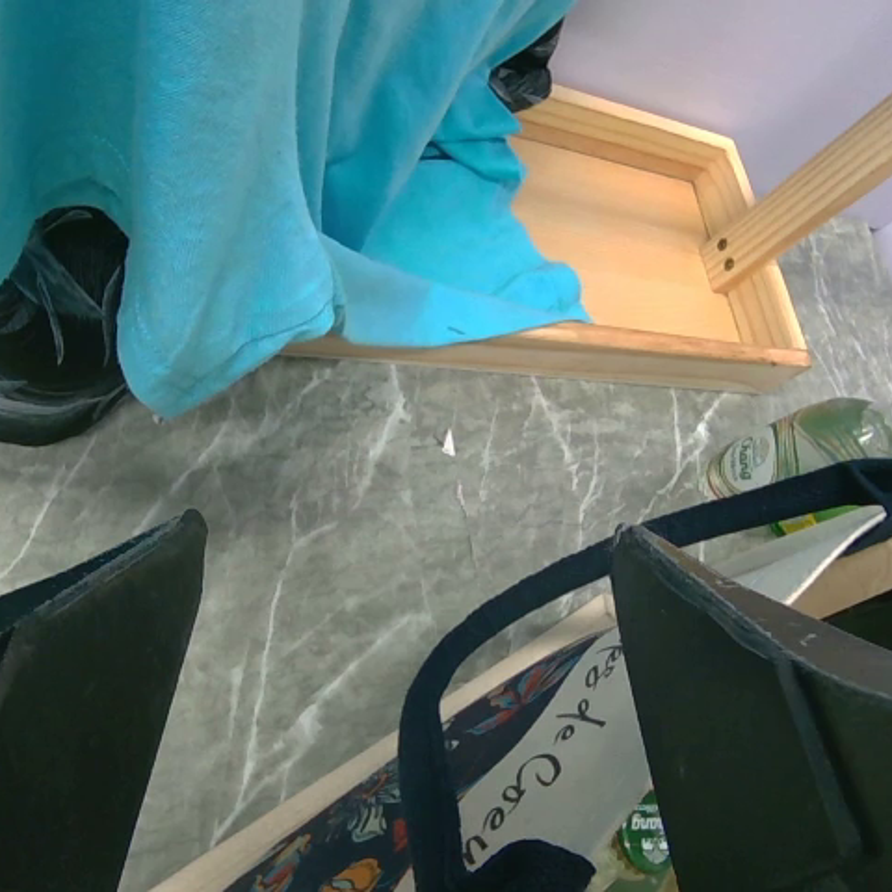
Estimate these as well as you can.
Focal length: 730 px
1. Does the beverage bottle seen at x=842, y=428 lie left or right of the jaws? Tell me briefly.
The beverage bottle seen at x=842, y=428 is positioned to the gripper's right.
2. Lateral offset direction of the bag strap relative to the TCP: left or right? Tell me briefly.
To bring the tool in line with the bag strap, nudge it right.
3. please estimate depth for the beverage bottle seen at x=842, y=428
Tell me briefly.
The estimated depth of the beverage bottle seen at x=842, y=428 from the camera is 18.0 in.
